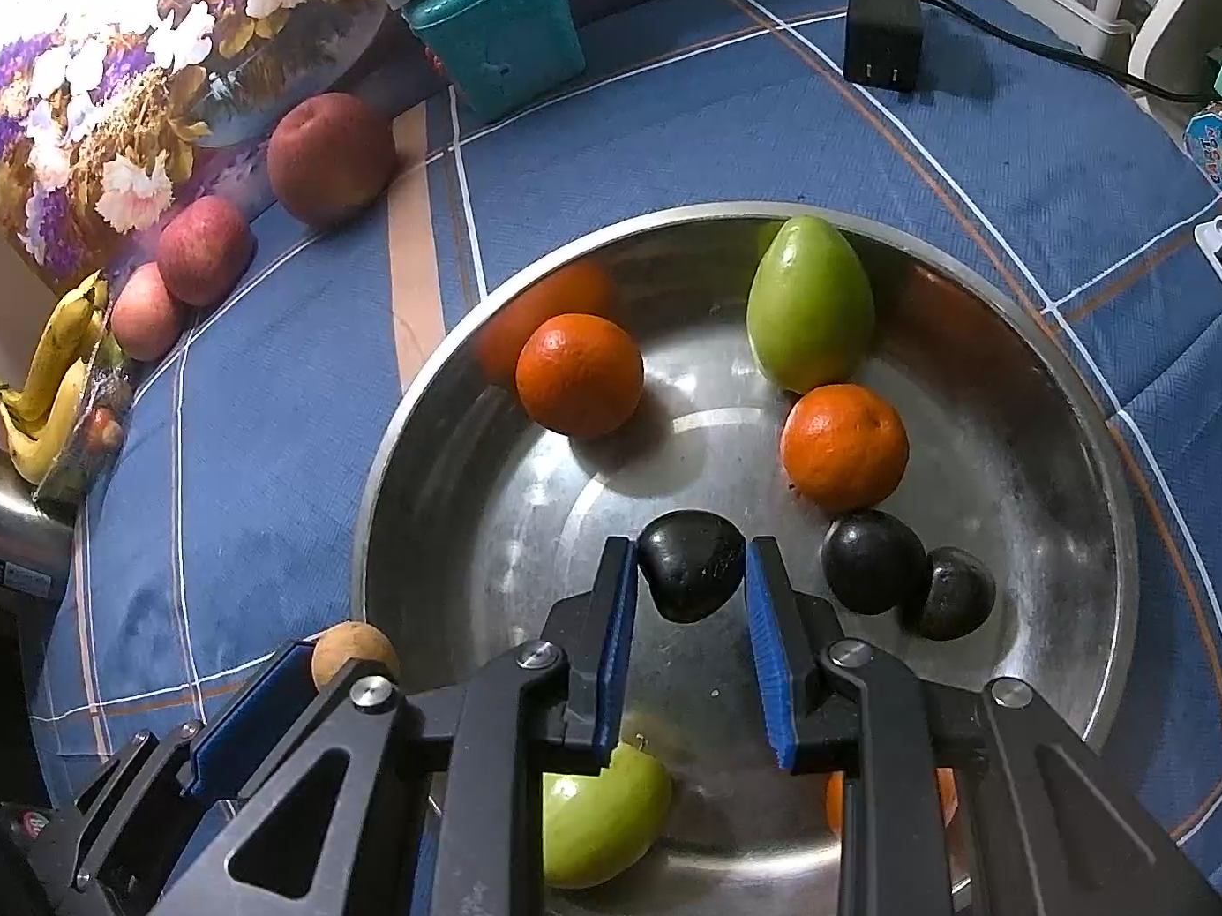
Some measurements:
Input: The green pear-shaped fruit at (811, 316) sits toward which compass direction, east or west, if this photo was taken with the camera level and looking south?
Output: west
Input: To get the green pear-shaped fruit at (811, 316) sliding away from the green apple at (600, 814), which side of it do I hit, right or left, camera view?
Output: left
